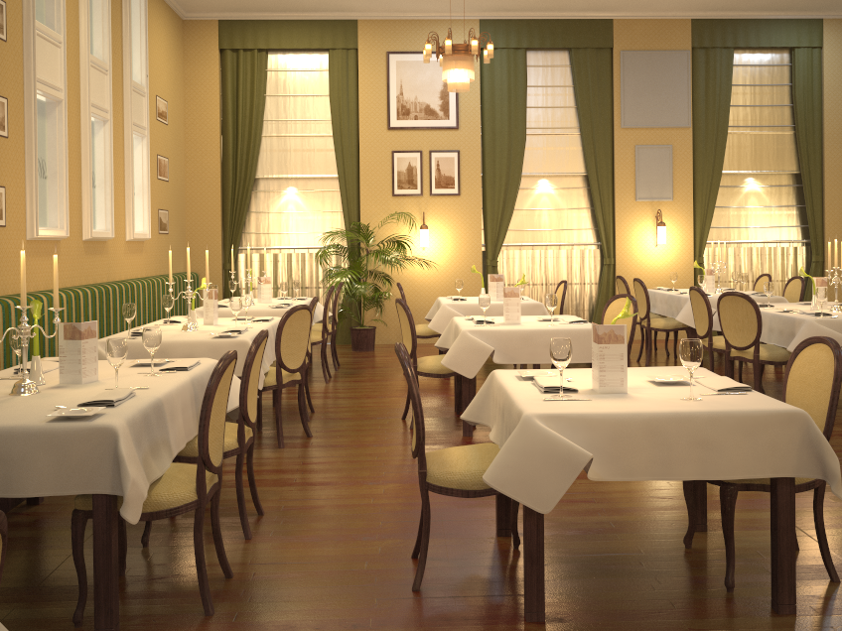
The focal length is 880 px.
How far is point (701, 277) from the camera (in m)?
10.124
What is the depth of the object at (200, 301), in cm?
657.3
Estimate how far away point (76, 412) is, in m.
3.136
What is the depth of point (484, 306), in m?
6.443
